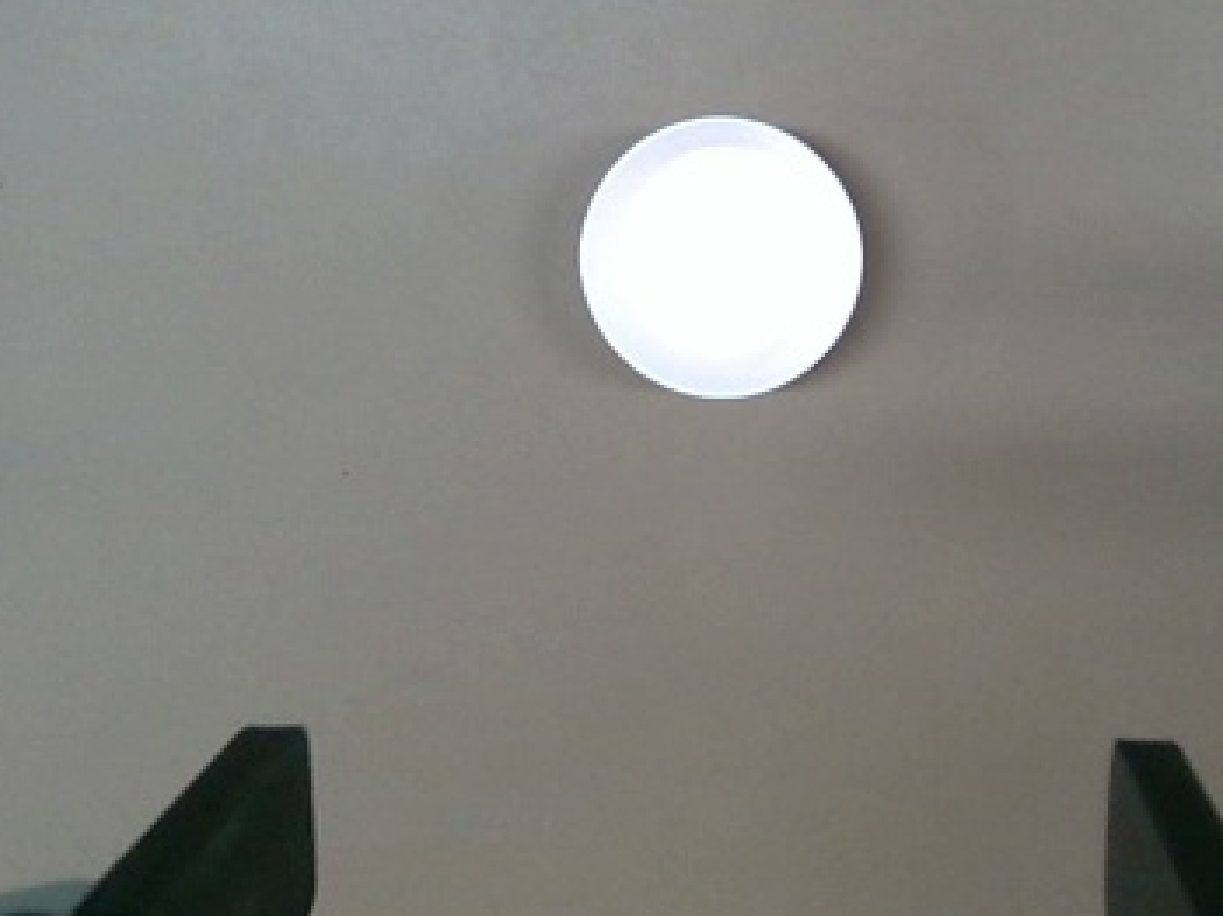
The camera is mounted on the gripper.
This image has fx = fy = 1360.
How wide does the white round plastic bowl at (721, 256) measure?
Roughly 12.2cm.

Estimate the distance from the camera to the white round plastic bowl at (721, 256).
Roughly 60.7cm.

